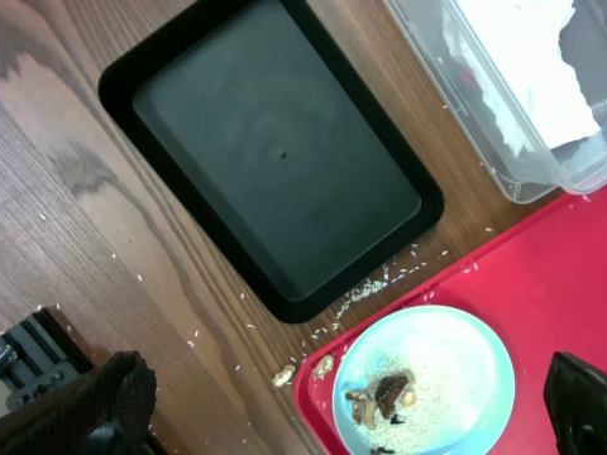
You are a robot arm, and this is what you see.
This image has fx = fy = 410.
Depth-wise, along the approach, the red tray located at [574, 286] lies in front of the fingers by 29cm.
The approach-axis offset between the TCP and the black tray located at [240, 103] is 33cm.
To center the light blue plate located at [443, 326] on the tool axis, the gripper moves 10cm right and 20cm down.
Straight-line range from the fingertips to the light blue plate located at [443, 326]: 35cm.
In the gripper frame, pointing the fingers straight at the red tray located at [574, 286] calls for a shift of 24cm right and 18cm down.
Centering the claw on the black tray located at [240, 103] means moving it 10cm left and 1cm up.
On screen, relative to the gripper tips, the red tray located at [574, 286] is higher.
